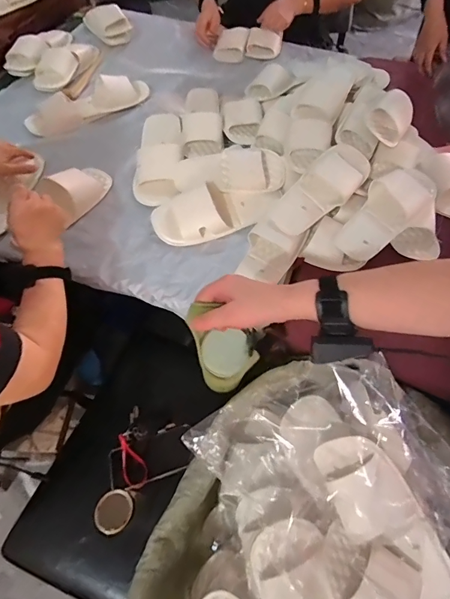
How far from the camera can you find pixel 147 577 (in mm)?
594

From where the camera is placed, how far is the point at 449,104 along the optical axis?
3.068ft

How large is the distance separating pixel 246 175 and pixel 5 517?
120.6 centimetres

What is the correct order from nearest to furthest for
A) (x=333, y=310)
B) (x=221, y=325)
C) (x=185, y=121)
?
(x=333, y=310) → (x=221, y=325) → (x=185, y=121)

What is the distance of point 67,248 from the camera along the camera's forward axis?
31.39 inches

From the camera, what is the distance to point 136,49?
4.259 feet

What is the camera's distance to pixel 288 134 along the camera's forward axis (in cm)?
80.6

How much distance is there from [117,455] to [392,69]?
1.32 metres

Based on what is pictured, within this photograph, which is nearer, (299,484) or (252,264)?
(299,484)

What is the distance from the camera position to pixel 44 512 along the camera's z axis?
82.0 centimetres

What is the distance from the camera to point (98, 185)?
0.85m

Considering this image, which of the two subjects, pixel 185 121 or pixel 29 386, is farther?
pixel 185 121

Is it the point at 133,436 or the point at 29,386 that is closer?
the point at 29,386

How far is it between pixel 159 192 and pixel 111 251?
16.2cm

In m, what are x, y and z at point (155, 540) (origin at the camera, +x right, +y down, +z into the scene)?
(-0.094, 0.337, 0.616)

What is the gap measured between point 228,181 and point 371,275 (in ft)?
1.60

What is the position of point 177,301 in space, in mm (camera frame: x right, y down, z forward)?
(-84, -4, 734)

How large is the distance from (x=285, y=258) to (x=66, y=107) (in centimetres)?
70.8

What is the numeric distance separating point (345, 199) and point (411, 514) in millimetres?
520

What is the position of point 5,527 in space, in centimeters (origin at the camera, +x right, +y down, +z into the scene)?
(-61.1, 62.7, 126.8)

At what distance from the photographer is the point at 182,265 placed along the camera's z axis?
765 millimetres

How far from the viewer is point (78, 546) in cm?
79.9

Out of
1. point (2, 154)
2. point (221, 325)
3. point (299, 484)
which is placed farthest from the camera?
point (2, 154)
